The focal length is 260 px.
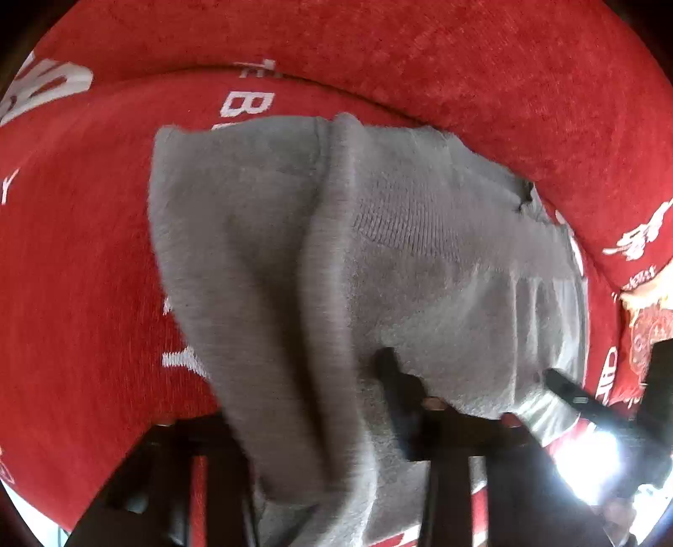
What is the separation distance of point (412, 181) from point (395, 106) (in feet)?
0.269

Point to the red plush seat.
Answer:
[84,273]

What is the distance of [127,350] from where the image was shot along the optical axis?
0.113m

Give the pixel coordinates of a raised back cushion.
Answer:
(420, 50)

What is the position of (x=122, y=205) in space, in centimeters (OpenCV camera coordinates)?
(-14.0, -5.1, 11.9)

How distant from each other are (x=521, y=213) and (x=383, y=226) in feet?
0.561

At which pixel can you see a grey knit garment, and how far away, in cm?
(420,261), 14.8 cm

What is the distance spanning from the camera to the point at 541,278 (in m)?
0.184

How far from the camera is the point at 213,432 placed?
0.069 metres

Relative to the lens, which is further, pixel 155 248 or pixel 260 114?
pixel 260 114

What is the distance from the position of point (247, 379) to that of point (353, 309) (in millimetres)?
63

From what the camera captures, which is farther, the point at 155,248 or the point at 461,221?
the point at 461,221

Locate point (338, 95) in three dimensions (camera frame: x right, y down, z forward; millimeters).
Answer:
(0, -160, 176)

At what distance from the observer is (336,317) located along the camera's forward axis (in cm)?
11.6

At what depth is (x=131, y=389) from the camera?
0.110 m

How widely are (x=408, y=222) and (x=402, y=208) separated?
0.034ft

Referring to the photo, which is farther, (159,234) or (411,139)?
(411,139)

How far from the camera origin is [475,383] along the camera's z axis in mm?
139

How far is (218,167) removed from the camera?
5.02 inches

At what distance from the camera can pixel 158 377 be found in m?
0.117
